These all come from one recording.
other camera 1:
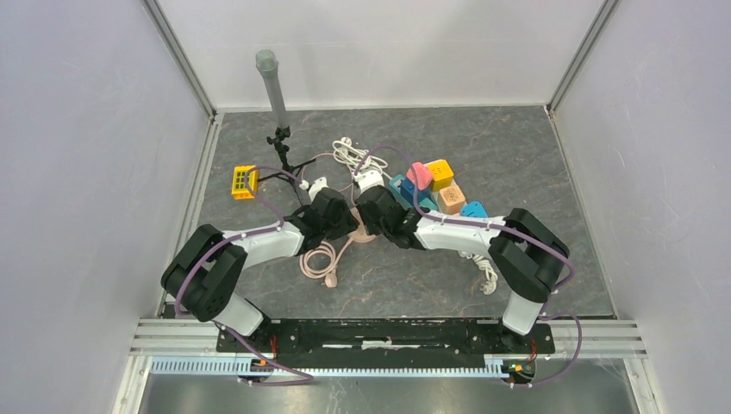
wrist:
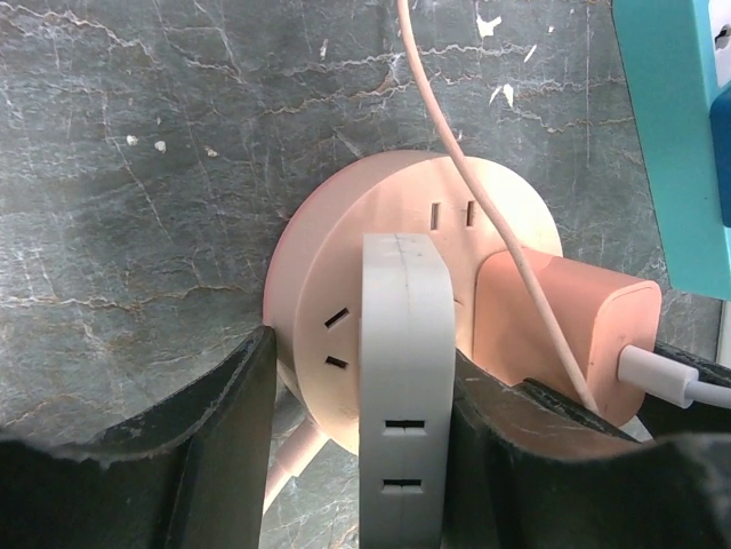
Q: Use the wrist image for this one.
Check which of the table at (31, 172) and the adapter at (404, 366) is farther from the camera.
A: table
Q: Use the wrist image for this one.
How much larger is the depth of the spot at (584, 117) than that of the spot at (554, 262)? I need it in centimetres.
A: 6.5
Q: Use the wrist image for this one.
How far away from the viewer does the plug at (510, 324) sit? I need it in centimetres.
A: 14.3
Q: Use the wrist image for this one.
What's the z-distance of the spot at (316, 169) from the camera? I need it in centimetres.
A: 15.5
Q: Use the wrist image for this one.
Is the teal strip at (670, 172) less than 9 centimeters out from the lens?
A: no
